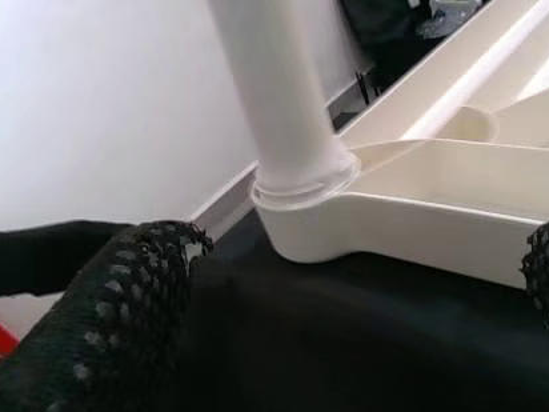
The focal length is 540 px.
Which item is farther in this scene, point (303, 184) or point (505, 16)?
point (505, 16)

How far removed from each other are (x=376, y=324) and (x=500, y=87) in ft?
0.67

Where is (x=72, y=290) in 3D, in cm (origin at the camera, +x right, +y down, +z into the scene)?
(-2.8, 1.2, 7.6)

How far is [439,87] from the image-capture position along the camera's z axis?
0.34m

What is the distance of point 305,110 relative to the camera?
0.731 feet

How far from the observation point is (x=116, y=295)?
0.07 m

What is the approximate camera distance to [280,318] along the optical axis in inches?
9.71

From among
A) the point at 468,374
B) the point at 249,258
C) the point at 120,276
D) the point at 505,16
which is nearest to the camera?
the point at 120,276

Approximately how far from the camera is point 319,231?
0.798ft

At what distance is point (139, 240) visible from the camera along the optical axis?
0.09 meters

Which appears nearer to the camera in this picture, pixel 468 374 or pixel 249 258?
pixel 468 374

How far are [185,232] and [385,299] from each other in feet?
0.45

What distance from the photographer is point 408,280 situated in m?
0.23

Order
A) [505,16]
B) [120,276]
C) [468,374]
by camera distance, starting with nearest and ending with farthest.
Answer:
[120,276] < [468,374] < [505,16]

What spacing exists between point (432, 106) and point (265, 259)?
0.15 m

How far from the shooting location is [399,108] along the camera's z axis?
322 mm

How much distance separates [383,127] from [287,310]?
0.13 meters

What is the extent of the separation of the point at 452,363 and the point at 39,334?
0.16m

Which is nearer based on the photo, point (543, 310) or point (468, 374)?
point (543, 310)

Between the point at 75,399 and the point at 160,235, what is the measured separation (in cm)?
3.7

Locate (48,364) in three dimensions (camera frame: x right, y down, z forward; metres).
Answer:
(-0.026, 0.018, 0.063)

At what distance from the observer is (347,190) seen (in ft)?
0.79

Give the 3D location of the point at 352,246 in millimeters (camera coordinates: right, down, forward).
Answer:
(36, 18, 244)
